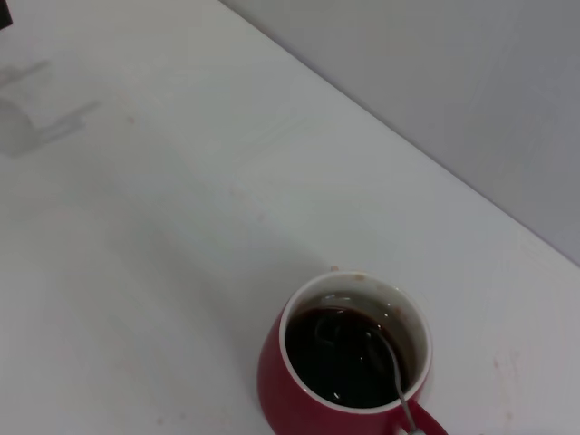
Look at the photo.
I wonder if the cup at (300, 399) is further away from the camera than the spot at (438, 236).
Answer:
no
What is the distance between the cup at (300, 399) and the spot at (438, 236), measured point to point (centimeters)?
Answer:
around 21.4 centimeters
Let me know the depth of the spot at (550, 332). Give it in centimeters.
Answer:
around 39.5 centimeters
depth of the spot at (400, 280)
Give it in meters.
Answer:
around 0.403 meters
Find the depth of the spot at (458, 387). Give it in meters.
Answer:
around 0.362 meters
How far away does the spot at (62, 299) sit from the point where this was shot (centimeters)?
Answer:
around 36.1 centimeters
